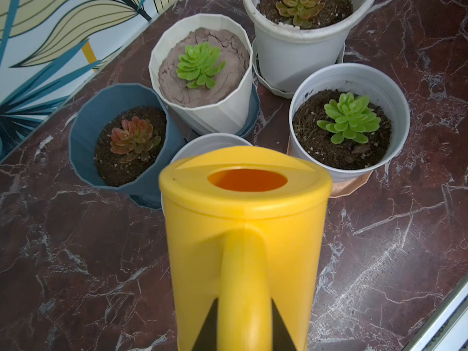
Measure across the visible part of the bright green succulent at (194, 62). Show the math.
Actual size ≈ 5.0 cm
Opposite edges: (180, 55), (216, 73)
Size in pixels = √((216 − 180)² + (73 − 55)²) = 40 px
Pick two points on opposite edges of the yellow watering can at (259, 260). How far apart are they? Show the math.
Actual size ≈ 7.5 cm
Opposite edges: (169, 260), (318, 260)
Size in pixels = 318 − 169 = 149 px
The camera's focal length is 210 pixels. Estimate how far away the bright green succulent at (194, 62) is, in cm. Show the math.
Distance = focal length × actual size ÷ size in pixels = 210 × 5.0 ÷ 40 = 26.2 cm
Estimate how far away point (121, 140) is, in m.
0.280
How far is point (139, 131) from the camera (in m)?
0.282
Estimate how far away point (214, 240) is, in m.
0.086
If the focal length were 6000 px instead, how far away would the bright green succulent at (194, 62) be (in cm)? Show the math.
Distance = focal length × actual size ÷ size in pixels = 6000 × 5.0 ÷ 40 = 750.0 cm
